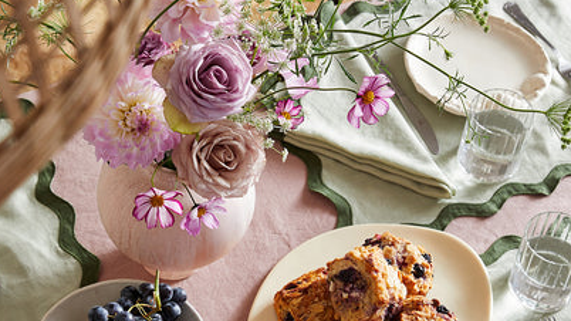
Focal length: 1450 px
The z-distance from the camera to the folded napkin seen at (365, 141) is 1.67 m.
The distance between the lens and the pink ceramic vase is 1.44 m.
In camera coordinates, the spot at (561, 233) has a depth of 1.58 m.
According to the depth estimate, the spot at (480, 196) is 1.64 m from the camera.
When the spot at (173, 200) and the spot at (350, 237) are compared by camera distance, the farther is the spot at (350, 237).
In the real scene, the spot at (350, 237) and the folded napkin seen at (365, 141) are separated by 0.14 m, point to point.
